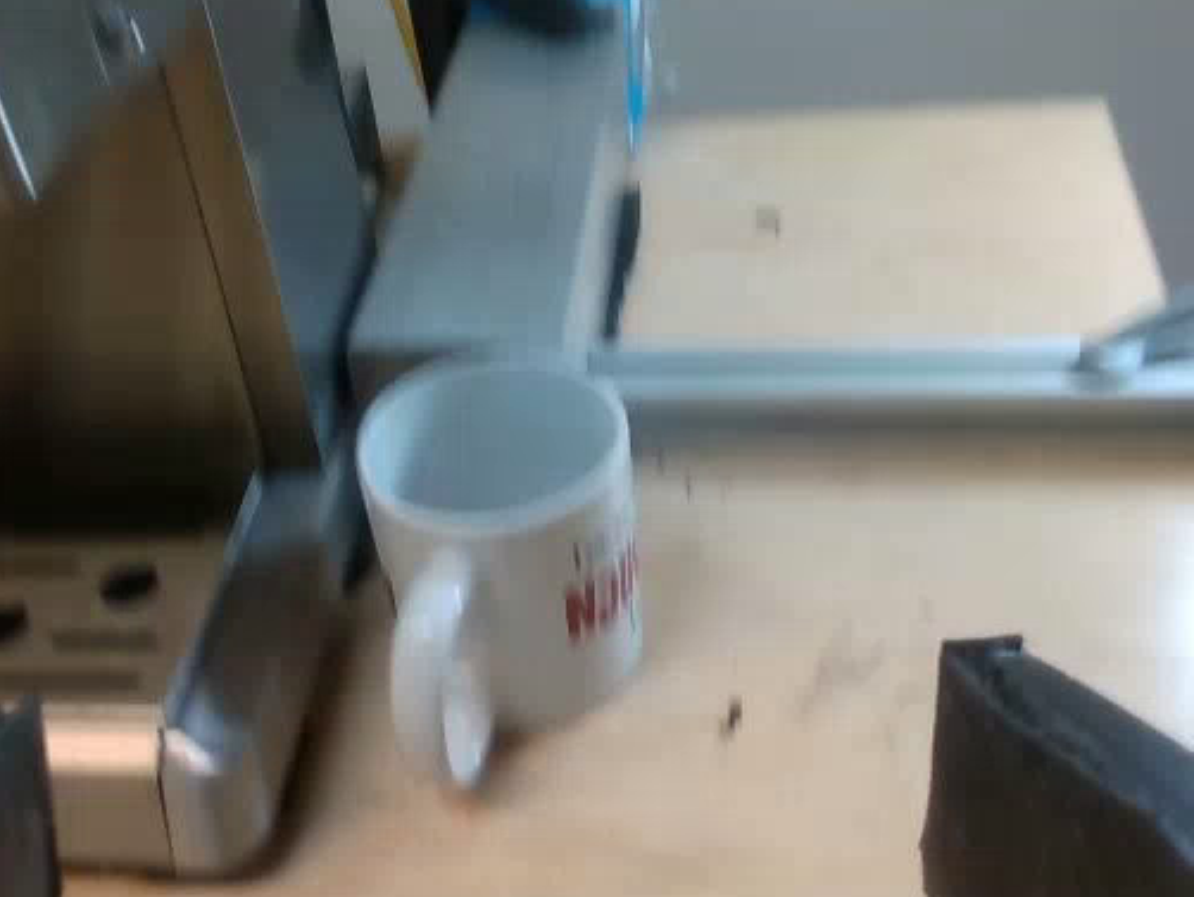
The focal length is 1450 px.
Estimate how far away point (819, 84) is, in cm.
114.0
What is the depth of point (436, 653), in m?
0.387
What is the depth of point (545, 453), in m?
0.453
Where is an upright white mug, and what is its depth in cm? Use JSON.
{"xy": [505, 548], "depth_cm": 39.7}
